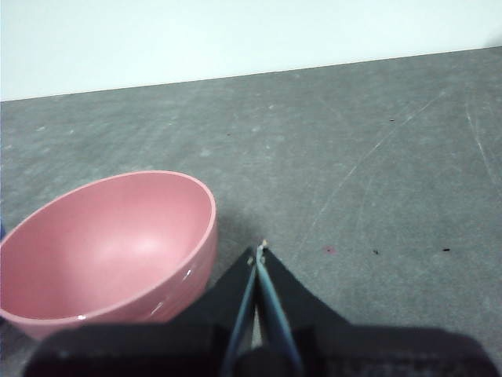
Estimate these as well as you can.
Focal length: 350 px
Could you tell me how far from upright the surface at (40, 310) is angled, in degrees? 26
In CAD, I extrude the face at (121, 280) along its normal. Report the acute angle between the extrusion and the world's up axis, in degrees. 26
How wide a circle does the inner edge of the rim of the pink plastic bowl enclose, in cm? 14
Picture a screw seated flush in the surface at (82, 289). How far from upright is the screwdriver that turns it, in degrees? 48
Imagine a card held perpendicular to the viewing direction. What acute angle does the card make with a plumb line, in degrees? 34
